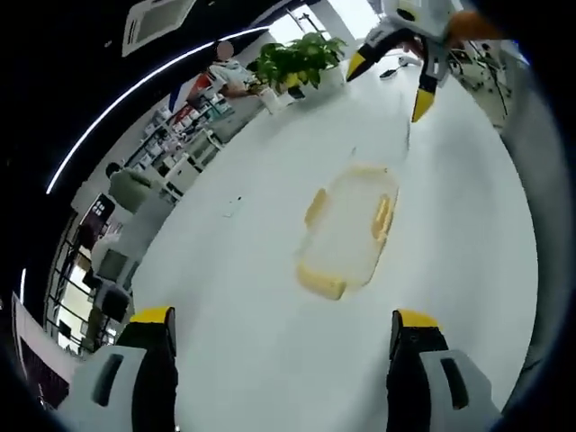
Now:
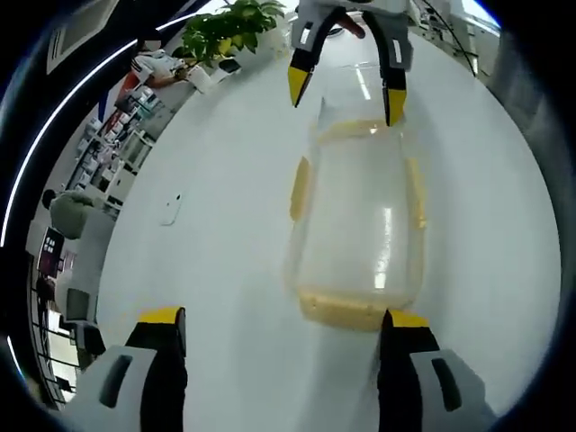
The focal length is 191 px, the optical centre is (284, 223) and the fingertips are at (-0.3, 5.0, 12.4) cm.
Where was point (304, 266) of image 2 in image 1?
[307, 256]
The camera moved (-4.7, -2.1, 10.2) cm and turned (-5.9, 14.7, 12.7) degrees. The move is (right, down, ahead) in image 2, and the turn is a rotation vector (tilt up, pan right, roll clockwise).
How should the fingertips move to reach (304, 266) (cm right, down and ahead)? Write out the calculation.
Match in image 1: (307, 256)
Lens distortion: small
Without the rotation = (307, 256) rotated by (5.9, -14.7, -12.7) degrees = (263, 236)
Disparity in x = 263 - 304 = -41 px
Pixels from centre = 263 - 284 = -21 px
Depth = (focal length * move right - pixels from centre * move ahead) / disparity = (191 * (-4.7) - (-21) * 10.2) / (-41) = (-897.7 - (-214.2)) / (-41) = -683.5 / (-41) = 16.7 cm
Right of the camera = (x - centre x) * depth / focal length = (304 - 284) * 16.7 / 191 = 1.7 cm
Down from the camera = (y - centre y) * depth / focal length = (266 - 223) * 16.7 / 191 = 3.8 cm
Offset = (right, down, depth) - fingertips = (1.7, 3.8, 16.7) - (-0.3, 5.0, 12.4) = (2.0, -1.2, 4.3) cm
Between the fingers? no
